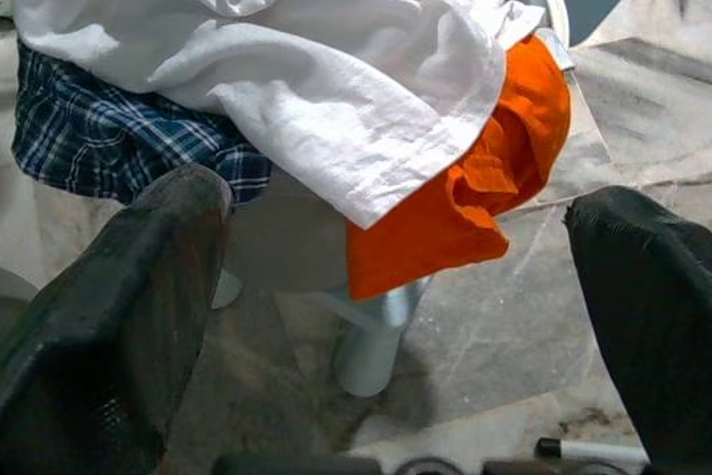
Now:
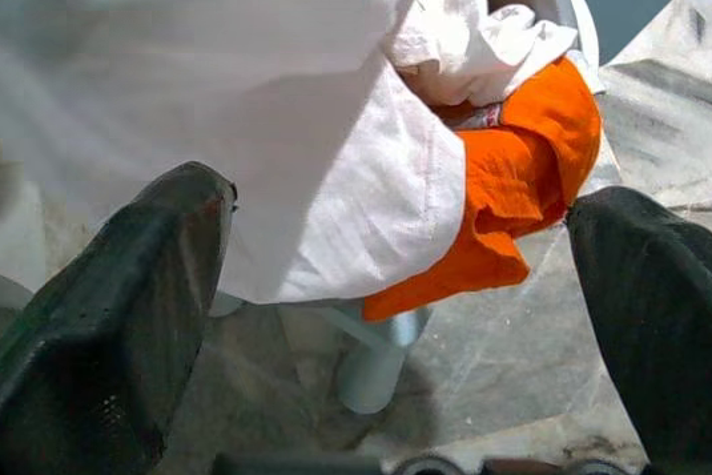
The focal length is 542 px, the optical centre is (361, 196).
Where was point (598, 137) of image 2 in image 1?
[568, 112]
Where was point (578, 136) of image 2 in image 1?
[547, 111]
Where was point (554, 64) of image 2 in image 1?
[523, 42]
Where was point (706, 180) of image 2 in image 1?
[692, 154]
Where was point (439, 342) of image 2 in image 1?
[435, 325]
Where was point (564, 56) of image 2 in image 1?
[533, 34]
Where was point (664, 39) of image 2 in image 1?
[647, 16]
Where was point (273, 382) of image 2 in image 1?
[273, 370]
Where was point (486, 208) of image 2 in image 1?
[461, 180]
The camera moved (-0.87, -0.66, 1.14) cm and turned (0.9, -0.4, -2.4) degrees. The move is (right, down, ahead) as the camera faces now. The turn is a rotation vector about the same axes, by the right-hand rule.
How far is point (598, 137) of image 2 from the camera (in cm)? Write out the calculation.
Same point in image 1: (568, 112)
Lens distortion: small
Without the rotation = (568, 112) rotated by (-0.9, 0.4, 2.4) degrees = (575, 129)
Shift in x = 575 - 598 = -23 px
Pixels from centre = 575 - 361 = 214 px
Depth = (focal length * move right - pixels from centre * move ahead) / shift = (542 * (-0.87) - 214 * 1.14) / (-23) = (-471.54 - 243.96) / (-23) = -715.5 / (-23) = 31.1 cm
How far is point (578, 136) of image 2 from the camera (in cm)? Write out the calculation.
Same point in image 1: (547, 111)
Lens distortion: small
Without the rotation = (547, 111) rotated by (-0.9, 0.4, 2.4) degrees = (554, 127)
Shift in x = 554 - 578 = -24 px
Pixels from centre = 554 - 361 = 193 px
Depth = (focal length * move right - pixels from centre * move ahead) / shift = (542 * (-0.87) - 193 * 1.14) / (-24) = (-471.54 - 220.02) / (-24) = -691.56 / (-24) = 28.8 cm
